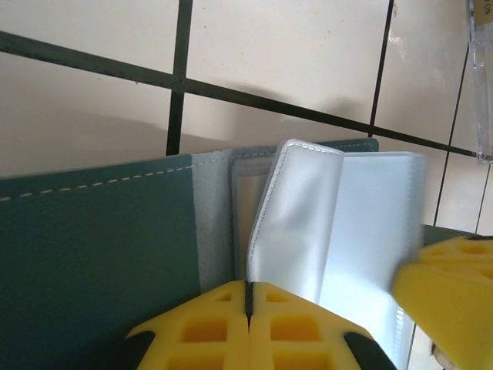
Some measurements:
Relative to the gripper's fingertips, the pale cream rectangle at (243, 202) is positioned 0 cm to the left, 3 cm up and 1 cm forward.
